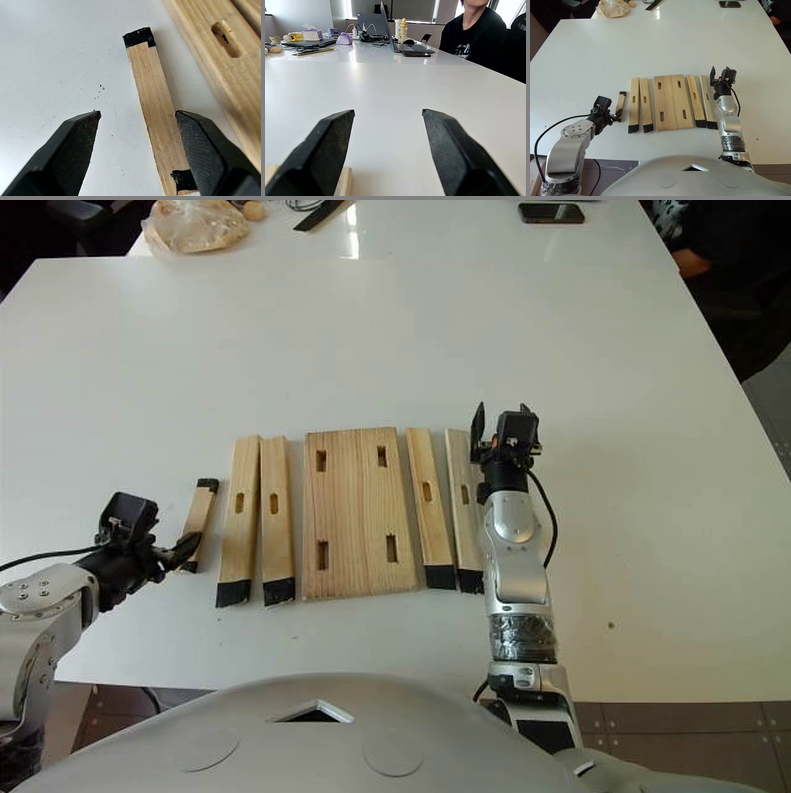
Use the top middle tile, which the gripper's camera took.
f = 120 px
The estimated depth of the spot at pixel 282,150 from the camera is 140 mm.
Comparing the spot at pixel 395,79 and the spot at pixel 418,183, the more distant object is the spot at pixel 395,79.
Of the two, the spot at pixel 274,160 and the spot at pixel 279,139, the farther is the spot at pixel 279,139.
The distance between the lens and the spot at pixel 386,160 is 137 mm.
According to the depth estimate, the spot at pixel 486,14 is 728 mm from the camera.
